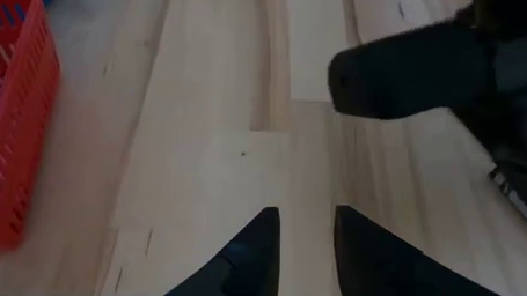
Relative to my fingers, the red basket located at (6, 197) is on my left.
